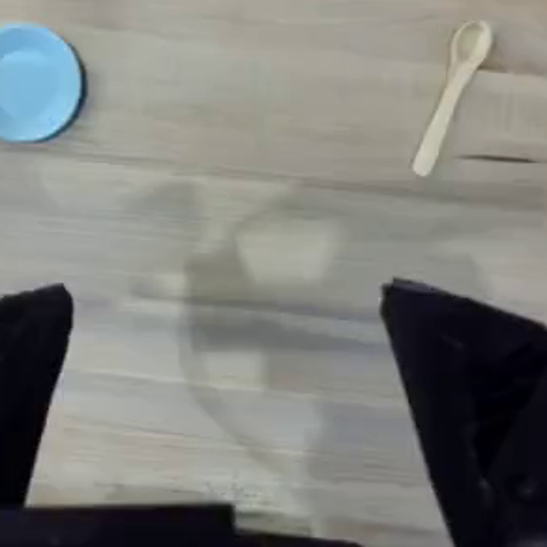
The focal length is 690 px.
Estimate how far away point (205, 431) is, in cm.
47.8
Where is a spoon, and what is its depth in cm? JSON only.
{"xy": [450, 96], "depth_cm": 46.1}
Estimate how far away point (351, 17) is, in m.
0.463
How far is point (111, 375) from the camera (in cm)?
47.7
